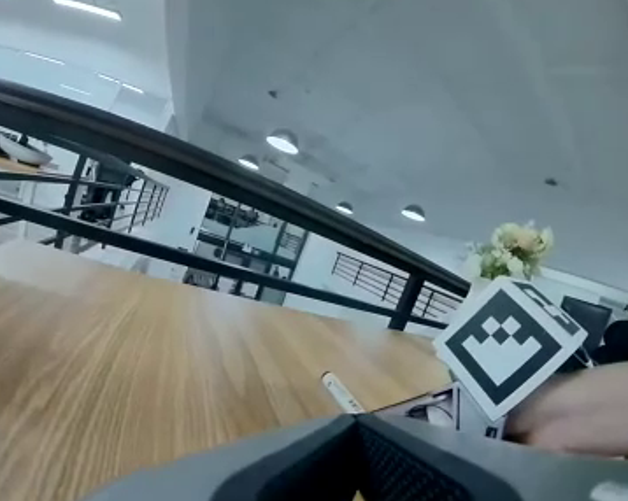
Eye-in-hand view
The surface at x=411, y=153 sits 4.68 m from the camera.
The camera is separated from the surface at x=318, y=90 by 3.96 m.
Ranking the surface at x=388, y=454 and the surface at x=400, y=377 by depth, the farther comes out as the surface at x=400, y=377.
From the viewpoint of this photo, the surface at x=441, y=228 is 5.67 m away.
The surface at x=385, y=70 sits 3.16 m from the camera.
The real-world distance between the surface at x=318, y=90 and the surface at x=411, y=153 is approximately 2.01 m.
